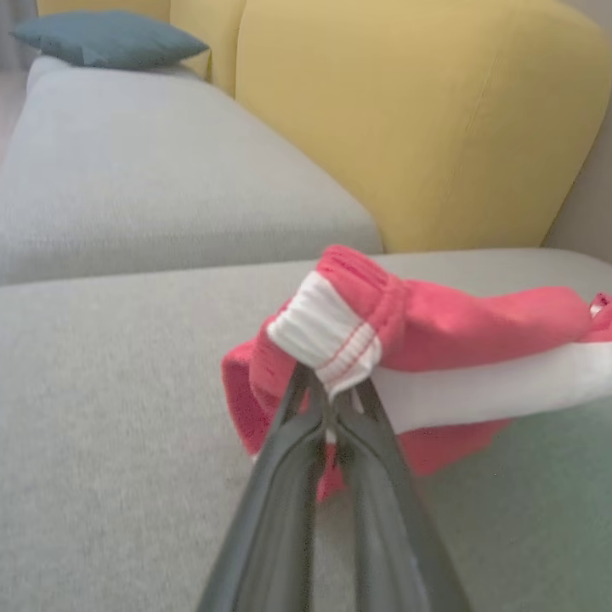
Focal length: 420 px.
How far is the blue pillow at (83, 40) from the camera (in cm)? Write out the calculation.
True size ≈ 57.9 cm
Endpoints: (19, 40), (199, 40)
Apparent size = 199 - 19 = 180 px
Depth = focal length × true size / apparent size = 420 × 57.9 / 180 = 135.1 cm
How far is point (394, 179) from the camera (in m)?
0.698
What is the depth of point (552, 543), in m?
0.224
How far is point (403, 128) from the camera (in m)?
0.666
